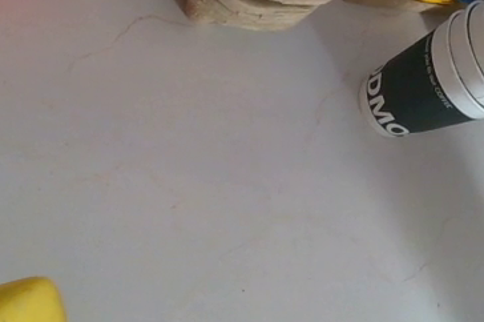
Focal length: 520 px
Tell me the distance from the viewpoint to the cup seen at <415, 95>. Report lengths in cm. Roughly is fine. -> 41
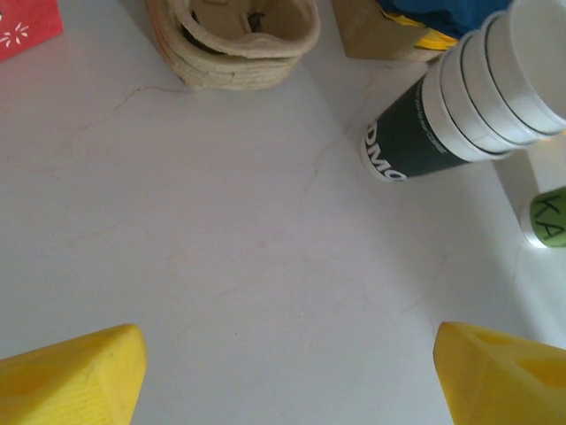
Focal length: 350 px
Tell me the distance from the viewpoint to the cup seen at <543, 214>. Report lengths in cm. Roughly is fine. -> 39
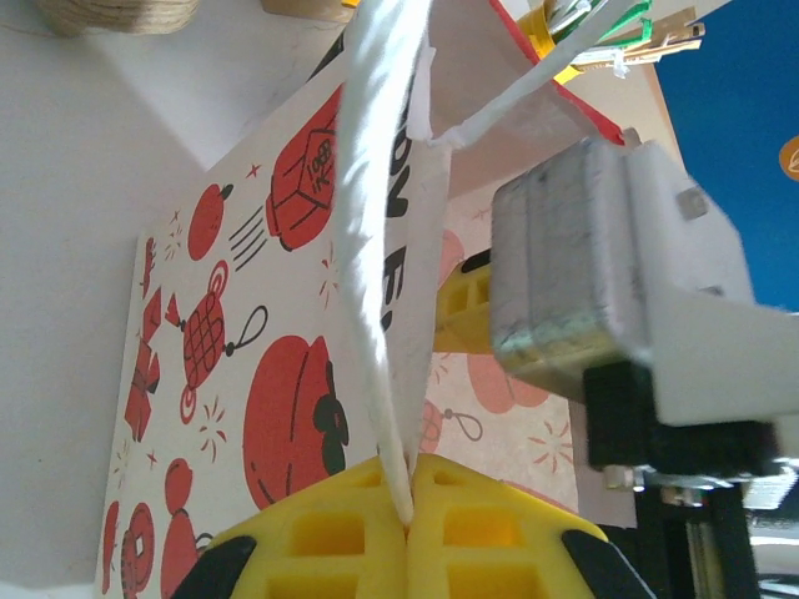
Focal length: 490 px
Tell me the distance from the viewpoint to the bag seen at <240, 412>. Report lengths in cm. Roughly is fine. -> 17
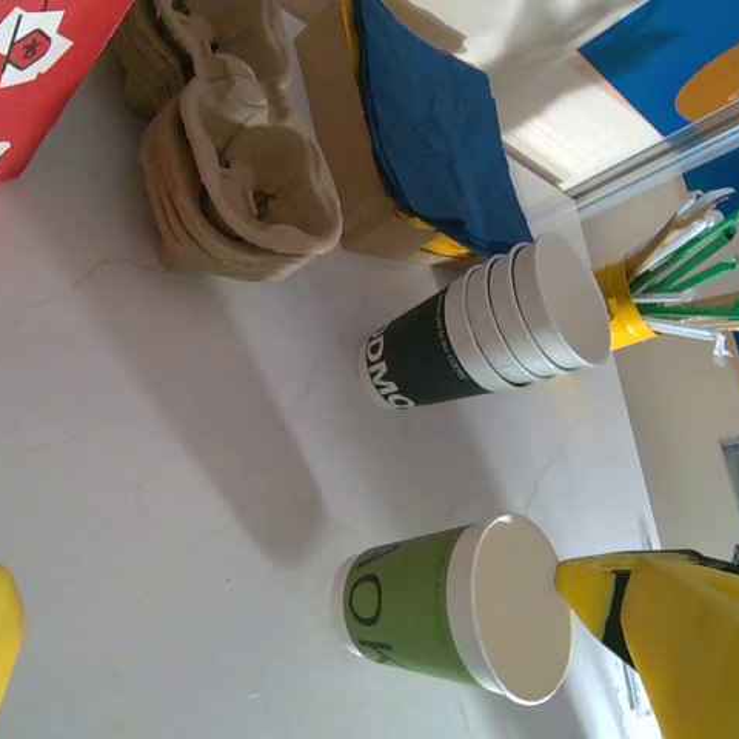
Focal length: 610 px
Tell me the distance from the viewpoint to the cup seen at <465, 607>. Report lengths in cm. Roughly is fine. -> 27
